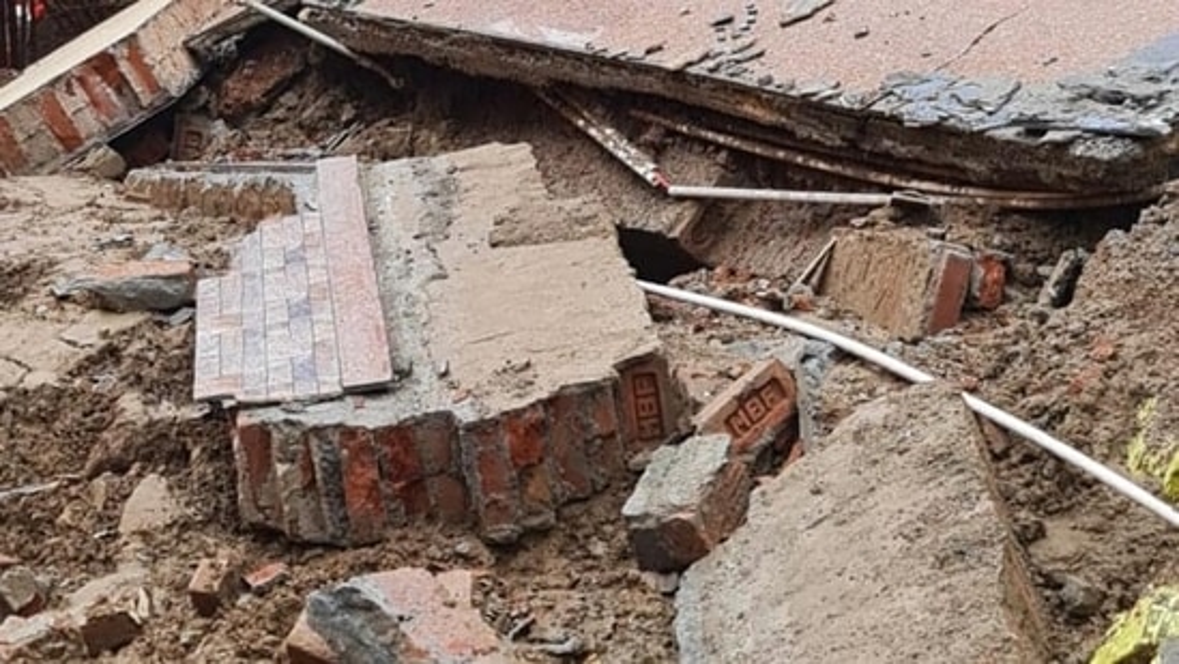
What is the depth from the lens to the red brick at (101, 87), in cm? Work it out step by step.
Opposite edges: (88, 60), (115, 124)
Actual size across the view ≈ 25.5 cm
Apparent size = √((115 - 88)² + (124 - 60)²) = 69 px
Focal length ≈ 1620 px
Distance from the camera = focal length × actual size / apparent size = 1620 × 25.5 / 69 = 598.7 cm
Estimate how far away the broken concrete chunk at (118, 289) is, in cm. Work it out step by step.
Opposite edges: (56, 285), (196, 285)
Actual size across the view ≈ 34.6 cm
Apparent size = 196 - 56 = 140 px
Distance from the camera = focal length × actual size / apparent size = 1620 × 34.6 / 140 = 400.4 cm
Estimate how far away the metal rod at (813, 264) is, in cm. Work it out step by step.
Opposite edges: (836, 236), (793, 287)
Actual size across the view ≈ 16.6 cm
Apparent size = √((836 - 793)² + (287 - 236)²) = 67 px
Distance from the camera = focal length × actual size / apparent size = 1620 × 16.6 / 67 = 401.4 cm
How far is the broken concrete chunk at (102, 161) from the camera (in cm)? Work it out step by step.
Opposite edges: (76, 160), (125, 174)
Actual size across the view ≈ 18.2 cm
Apparent size = √((125 - 76)² + (174 - 160)²) = 51 px
Distance from the camera = focal length × actual size / apparent size = 1620 × 18.2 / 51 = 578.1 cm
